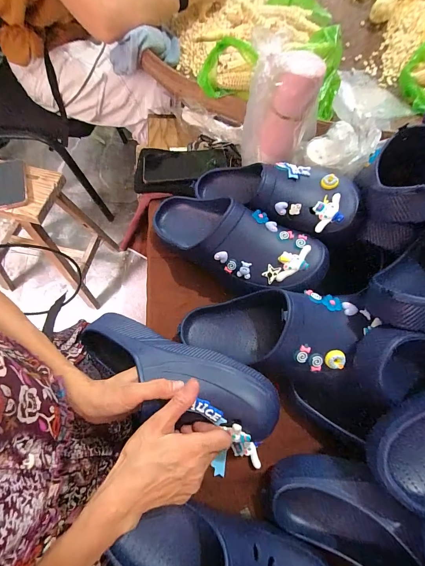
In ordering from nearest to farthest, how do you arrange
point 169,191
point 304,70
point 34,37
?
point 304,70 < point 169,191 < point 34,37

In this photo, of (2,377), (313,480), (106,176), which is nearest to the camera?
(2,377)

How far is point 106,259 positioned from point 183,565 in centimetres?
113.2

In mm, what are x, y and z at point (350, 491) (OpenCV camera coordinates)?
(147, 224, 309)

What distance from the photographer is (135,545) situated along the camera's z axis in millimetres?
330

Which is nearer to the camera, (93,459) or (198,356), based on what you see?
(198,356)

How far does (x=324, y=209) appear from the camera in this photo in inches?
16.66

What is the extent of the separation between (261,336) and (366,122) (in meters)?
0.388

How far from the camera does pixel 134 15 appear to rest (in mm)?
704

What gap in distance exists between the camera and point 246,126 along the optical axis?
1.556 feet

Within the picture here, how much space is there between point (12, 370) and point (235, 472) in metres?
0.317

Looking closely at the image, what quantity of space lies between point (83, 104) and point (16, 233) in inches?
22.04

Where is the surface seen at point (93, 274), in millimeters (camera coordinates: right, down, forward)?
(-533, -37, 1249)

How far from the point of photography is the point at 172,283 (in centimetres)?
50.9

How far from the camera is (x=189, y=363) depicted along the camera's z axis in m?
0.345

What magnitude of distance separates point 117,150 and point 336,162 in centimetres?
152.6

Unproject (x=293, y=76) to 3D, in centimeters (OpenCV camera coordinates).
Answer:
(10.8, -27.8, 39.6)

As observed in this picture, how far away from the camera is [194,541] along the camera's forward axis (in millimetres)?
341

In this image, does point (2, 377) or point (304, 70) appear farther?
point (304, 70)

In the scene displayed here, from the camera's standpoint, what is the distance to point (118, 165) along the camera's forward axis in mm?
1632

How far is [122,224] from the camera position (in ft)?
4.580

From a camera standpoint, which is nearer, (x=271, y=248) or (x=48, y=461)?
(x=48, y=461)

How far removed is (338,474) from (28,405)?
0.337 metres
